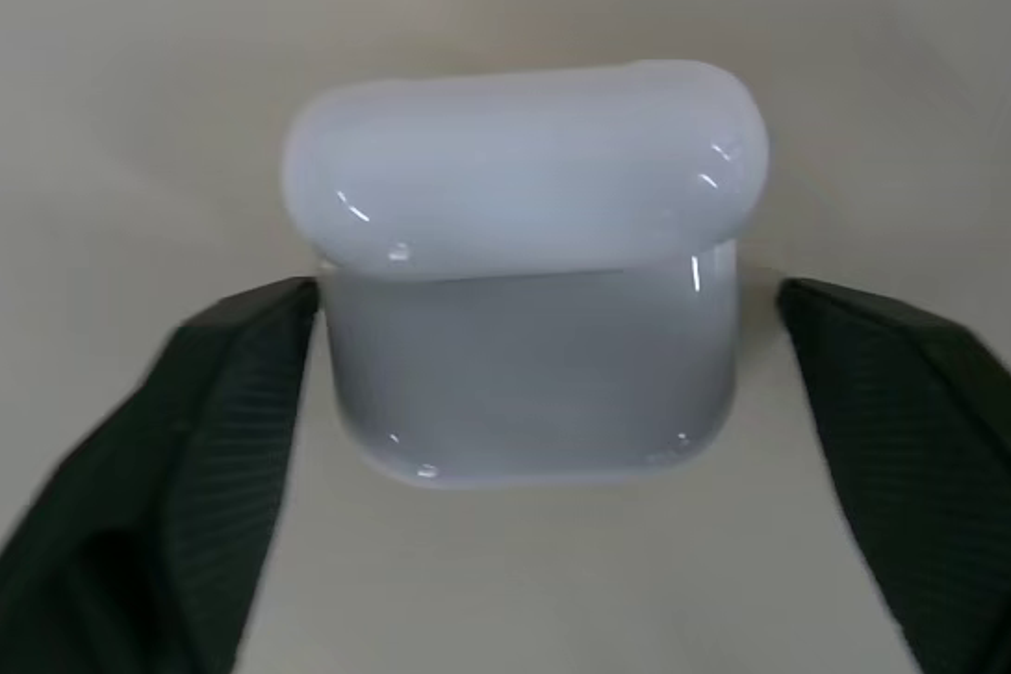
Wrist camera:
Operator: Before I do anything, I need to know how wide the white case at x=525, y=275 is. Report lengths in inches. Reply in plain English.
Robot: 2.0 in wide.
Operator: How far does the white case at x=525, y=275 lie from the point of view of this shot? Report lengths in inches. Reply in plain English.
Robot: Somewhere near 3.2 in.
